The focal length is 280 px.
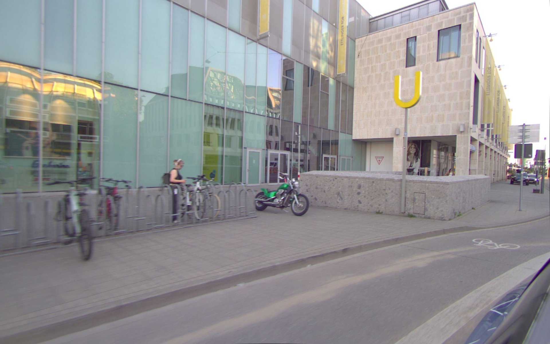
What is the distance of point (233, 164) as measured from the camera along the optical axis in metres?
26.1

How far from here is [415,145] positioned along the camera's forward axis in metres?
27.8

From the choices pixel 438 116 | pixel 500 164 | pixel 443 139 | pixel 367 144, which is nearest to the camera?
pixel 438 116

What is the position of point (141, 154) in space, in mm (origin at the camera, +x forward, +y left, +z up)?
(13308, 6079, 625)

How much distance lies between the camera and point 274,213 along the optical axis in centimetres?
879

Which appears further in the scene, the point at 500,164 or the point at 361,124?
the point at 500,164

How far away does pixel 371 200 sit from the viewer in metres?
9.57

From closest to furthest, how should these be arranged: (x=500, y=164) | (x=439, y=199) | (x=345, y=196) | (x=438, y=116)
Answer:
1. (x=439, y=199)
2. (x=345, y=196)
3. (x=438, y=116)
4. (x=500, y=164)

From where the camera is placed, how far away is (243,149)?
17889 mm

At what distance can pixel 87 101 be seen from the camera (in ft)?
39.7

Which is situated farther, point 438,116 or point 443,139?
point 443,139

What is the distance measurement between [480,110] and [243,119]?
2151 centimetres

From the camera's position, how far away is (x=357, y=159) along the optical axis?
96.9ft

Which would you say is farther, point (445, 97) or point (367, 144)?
point (367, 144)

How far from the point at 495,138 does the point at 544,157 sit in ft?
47.7

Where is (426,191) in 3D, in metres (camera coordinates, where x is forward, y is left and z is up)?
(8.46, -4.62, -0.65)

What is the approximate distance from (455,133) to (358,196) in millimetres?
17704

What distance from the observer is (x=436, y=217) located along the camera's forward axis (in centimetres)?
822

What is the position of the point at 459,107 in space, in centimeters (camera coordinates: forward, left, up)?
(2251, -1491, 462)

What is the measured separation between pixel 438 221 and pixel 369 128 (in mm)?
21091

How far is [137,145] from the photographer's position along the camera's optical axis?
1311cm

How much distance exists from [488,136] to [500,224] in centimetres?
2711

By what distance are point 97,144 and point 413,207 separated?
12.5 metres
